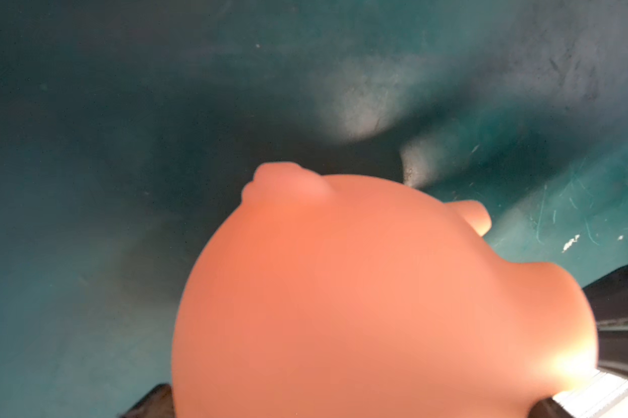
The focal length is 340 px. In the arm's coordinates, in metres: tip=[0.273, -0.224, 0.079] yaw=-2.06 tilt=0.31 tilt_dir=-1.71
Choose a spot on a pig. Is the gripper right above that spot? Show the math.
Pig: at (360, 312)
Going straight down, the gripper lands at: (342, 371)
Gap right in the image: about 0.002 m
Gap up in the image: about 0.026 m
Image right, in the arm's axes = (cos(yaw), sin(yaw)) = (cos(-2.06), sin(-2.06)) = (-0.470, -0.883)
Image up, in the arm's axes = (-sin(yaw), cos(yaw)) = (0.883, -0.470)
Move = gap right * image right + gap up * image up = 0.002 * (-0.470, -0.883) + 0.026 * (0.883, -0.470) = (0.022, -0.014) m
Target = tip + move = (0.273, -0.224) + (0.022, -0.014) = (0.295, -0.238) m
Distance to move = sqrt(0.022^2 + (-0.014)^2) = 0.026 m
Lined up (within 0.02 m)? 0.026 >= 0.02, so no
